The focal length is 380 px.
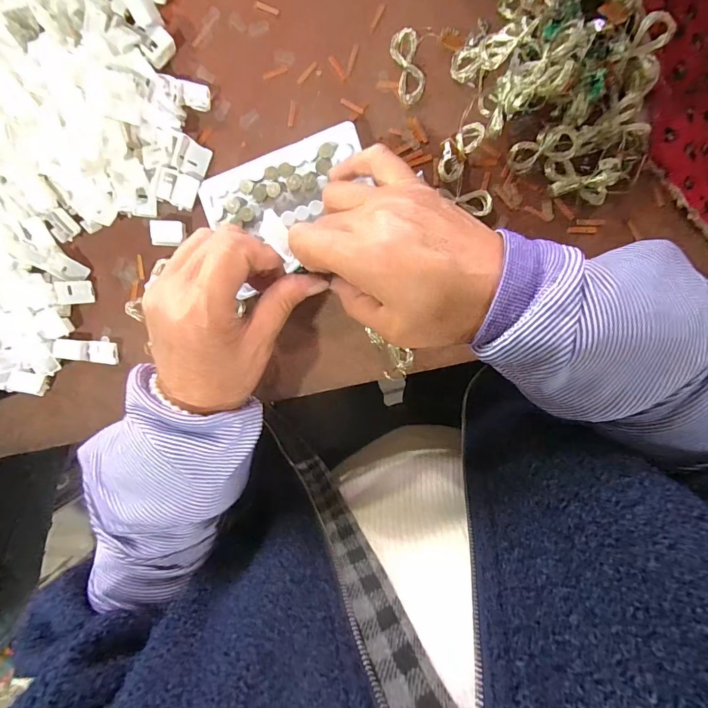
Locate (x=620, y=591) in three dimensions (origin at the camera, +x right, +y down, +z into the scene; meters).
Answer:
(0.125, 0.112, 0.178)

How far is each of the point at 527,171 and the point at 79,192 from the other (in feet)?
1.20

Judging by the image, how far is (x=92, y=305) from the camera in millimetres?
345

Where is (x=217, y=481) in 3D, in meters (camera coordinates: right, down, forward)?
(-0.087, 0.082, 0.241)

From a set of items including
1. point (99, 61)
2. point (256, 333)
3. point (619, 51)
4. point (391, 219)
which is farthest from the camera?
point (99, 61)

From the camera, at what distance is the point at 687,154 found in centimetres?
29.3

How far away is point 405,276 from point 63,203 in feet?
1.06

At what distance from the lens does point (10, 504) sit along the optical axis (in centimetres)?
59.0

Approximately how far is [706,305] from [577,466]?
0.11 metres

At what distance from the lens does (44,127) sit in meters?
0.29

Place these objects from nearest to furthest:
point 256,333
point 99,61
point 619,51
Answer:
point 256,333, point 619,51, point 99,61

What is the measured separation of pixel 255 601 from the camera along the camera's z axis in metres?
0.22

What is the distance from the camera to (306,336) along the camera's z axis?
1.096ft

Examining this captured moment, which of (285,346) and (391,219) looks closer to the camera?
(391,219)

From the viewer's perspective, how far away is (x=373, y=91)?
12.54 inches

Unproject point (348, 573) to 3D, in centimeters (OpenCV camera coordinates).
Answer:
(-0.4, 13.9, 24.1)

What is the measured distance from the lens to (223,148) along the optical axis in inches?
13.04

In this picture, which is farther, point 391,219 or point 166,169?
point 166,169

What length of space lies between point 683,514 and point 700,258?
0.23m

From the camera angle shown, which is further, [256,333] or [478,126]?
[478,126]

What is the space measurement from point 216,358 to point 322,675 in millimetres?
170

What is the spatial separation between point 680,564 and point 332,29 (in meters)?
0.43

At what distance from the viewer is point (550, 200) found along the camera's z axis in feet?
1.01
